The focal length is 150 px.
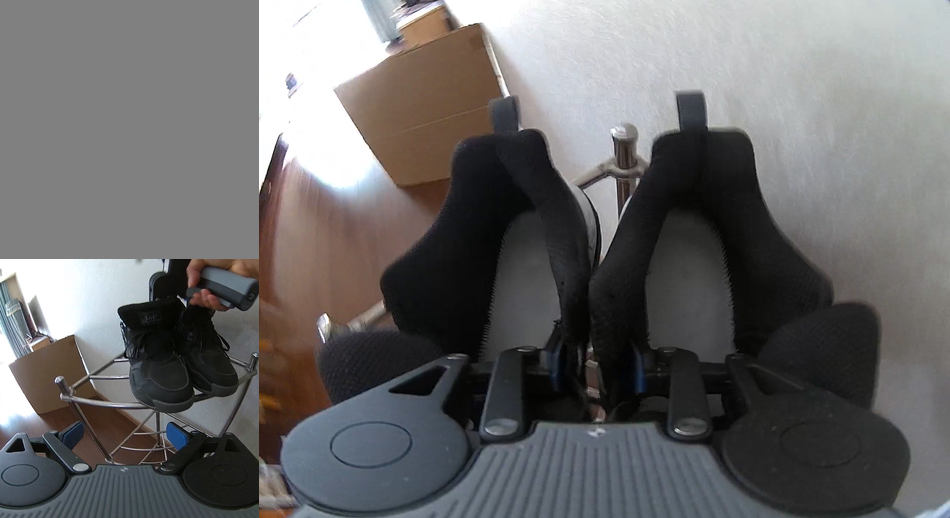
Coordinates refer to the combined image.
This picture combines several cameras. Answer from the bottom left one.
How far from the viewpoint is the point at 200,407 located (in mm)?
514

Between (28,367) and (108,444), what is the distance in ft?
3.323

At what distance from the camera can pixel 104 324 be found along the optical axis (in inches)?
27.74

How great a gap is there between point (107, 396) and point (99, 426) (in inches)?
10.72

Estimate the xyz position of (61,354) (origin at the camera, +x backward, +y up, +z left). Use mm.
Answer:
(-1210, 306, 601)

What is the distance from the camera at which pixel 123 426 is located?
47.25 inches

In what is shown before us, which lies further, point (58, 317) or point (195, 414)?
point (58, 317)

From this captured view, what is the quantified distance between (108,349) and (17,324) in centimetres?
331.5

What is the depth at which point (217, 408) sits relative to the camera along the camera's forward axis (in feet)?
1.486

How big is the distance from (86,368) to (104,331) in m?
0.660

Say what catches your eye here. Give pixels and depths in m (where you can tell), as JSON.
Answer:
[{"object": "wooden floor", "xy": [5, 428], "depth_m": 1.373}, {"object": "white wall", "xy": [89, 298], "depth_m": 0.661}, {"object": "cardboard box", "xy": [49, 376], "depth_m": 1.281}, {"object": "chrome corner shoe rack", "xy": [93, 401]}]

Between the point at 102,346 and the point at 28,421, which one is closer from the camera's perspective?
the point at 102,346

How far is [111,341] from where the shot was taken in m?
0.752

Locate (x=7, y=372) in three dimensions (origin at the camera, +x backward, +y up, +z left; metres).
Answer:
(-2.770, 0.409, 3.005)

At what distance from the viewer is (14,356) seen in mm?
3110

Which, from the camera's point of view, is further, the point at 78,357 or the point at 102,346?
the point at 78,357

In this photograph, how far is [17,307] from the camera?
2.375 metres

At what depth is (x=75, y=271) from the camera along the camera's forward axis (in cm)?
58.9
